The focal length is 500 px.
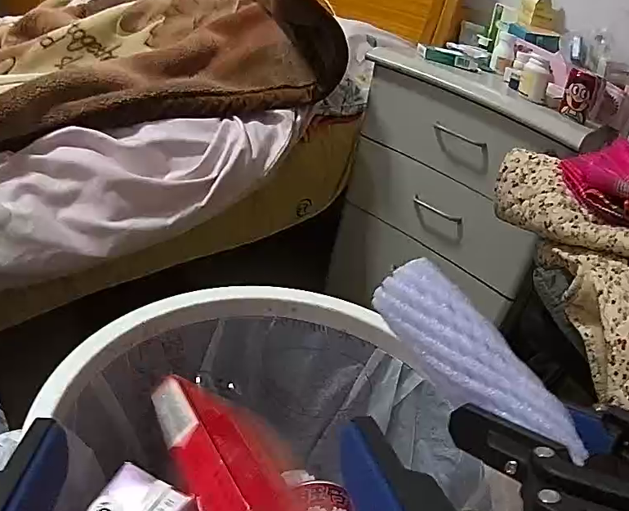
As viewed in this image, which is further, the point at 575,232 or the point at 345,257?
the point at 345,257

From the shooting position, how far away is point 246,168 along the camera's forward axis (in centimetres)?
70.9

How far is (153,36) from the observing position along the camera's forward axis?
87.8cm

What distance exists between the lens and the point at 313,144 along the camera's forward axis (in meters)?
0.862

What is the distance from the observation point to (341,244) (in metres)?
1.028

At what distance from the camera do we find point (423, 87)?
795mm

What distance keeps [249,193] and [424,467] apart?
52.1 cm

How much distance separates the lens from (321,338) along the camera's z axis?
0.309 m

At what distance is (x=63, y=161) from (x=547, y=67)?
74.8 centimetres

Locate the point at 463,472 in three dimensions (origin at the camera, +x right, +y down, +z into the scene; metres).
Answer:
(0.088, 0.117, 0.255)

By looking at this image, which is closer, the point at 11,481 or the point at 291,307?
the point at 11,481

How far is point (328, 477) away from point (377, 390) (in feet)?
0.252

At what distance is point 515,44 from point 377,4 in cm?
40.6

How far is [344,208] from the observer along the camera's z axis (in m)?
0.993

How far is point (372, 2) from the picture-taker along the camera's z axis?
118.6 cm

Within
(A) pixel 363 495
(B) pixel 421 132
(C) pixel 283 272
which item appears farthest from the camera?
(C) pixel 283 272

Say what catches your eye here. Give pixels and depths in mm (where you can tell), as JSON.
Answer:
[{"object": "white bin", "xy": [131, 330], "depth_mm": 253}, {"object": "red box", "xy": [233, 476]}]

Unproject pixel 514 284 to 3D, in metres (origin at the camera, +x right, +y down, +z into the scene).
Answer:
(0.337, 0.043, 0.794)
